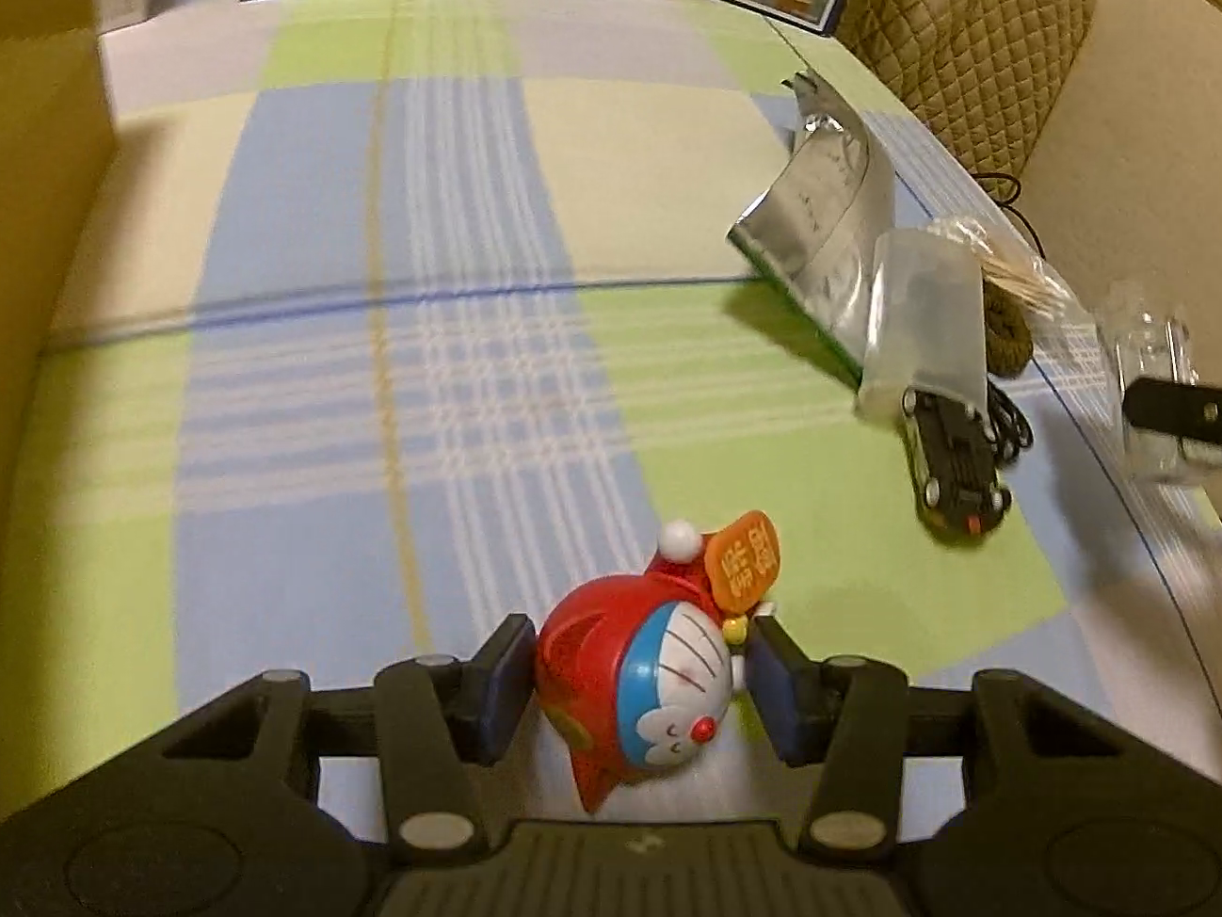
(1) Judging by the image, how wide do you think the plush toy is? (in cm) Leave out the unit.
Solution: 3.7
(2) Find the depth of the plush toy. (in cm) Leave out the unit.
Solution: 12.7
